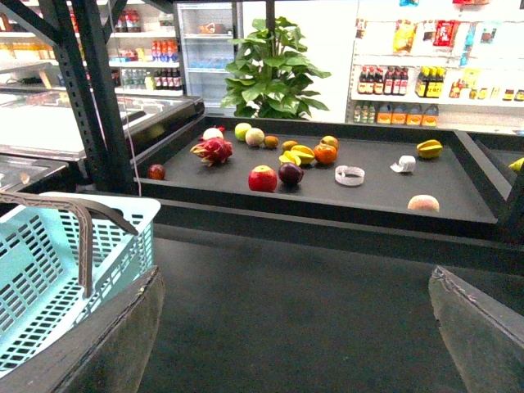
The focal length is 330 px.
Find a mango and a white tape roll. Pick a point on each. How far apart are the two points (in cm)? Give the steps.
Mango: pixel (424, 203), depth ≈ 90.9 cm
White tape roll: pixel (350, 174), depth ≈ 113.9 cm
Difference across the image ≈ 17.5 cm
Depth difference = 113.9 − 90.9 = 23.0 cm
Total distance = √(difference across the image² + depth difference²) = √(17.5² + 23.0²) = 28.9 cm
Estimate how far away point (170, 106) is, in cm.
153.9
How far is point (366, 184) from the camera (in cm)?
109.7
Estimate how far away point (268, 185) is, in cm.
103.8
